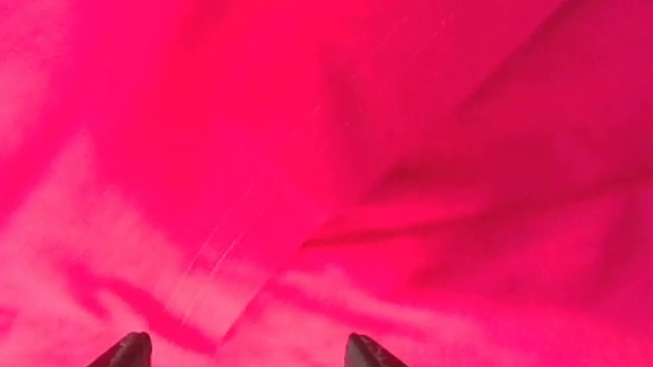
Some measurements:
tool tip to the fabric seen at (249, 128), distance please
Estimated at 0.056 meters.
